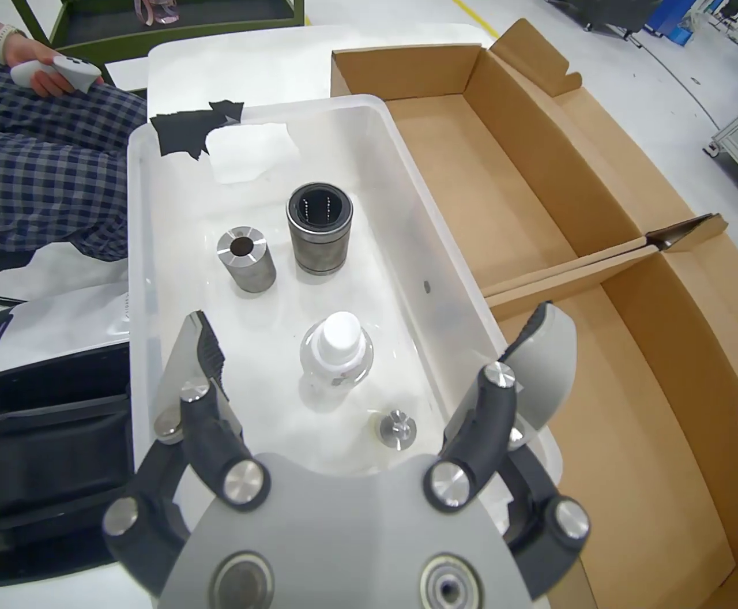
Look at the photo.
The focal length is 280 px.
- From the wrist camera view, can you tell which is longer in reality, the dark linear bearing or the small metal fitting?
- the dark linear bearing
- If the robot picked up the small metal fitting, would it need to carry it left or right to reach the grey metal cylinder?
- left
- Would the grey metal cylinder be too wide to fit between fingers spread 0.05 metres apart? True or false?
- false
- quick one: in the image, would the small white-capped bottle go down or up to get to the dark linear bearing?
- up
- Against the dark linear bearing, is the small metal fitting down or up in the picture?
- down
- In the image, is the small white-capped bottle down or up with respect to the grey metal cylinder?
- down
